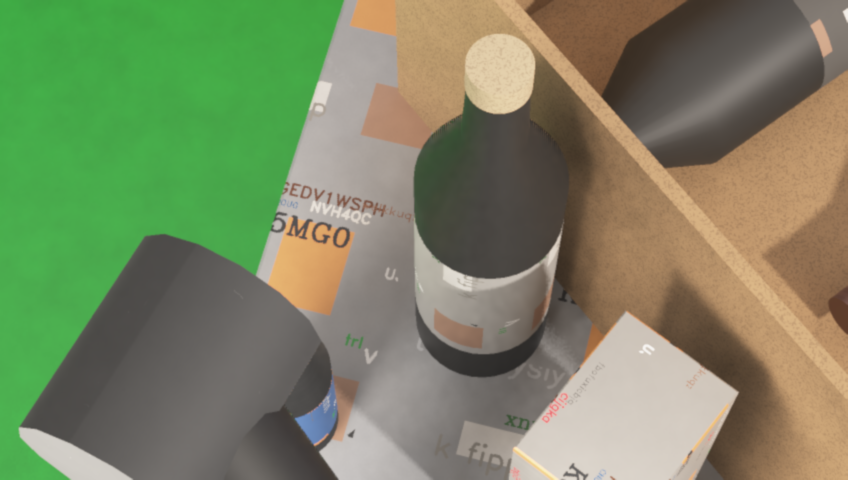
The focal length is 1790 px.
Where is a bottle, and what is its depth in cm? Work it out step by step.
Location: (488, 219)
Opposite edges: (414, 206), (565, 206)
Apparent size = 565 - 414 = 151 px
True size: about 7.3 cm
Distance from the camera = focal length * true size / apparent size = 1790 * 7.3 / 151 = 86.5 cm
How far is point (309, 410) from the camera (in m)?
0.941
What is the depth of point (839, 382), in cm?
79.6
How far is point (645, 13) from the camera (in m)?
1.121
